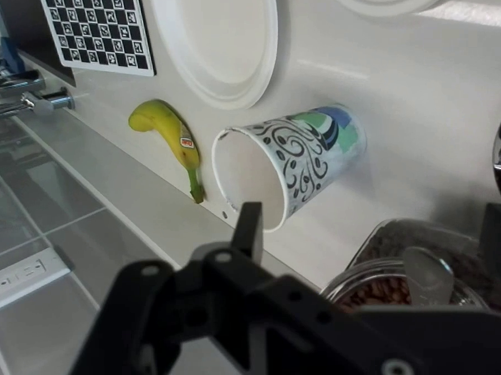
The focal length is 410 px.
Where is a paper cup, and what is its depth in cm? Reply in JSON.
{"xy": [282, 157], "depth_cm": 28.2}
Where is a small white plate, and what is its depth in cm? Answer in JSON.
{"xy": [215, 10], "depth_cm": 43.8}
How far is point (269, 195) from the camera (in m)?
0.331
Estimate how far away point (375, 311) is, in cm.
9.7
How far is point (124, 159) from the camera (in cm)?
76.7
